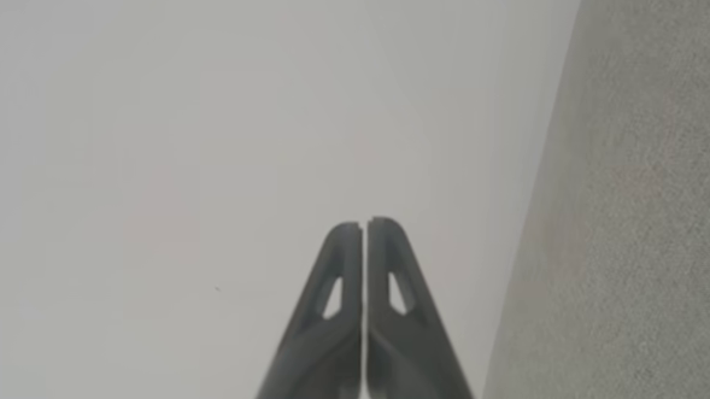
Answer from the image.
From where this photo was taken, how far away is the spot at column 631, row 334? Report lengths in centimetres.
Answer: approx. 28.6 centimetres
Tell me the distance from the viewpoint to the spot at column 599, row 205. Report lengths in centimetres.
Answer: approx. 32.3 centimetres
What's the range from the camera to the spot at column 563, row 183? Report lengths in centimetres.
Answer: approx. 38.6 centimetres
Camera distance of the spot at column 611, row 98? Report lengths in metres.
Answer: approx. 0.307 metres
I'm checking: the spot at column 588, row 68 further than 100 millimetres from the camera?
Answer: yes
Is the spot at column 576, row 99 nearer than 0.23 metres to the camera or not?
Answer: no
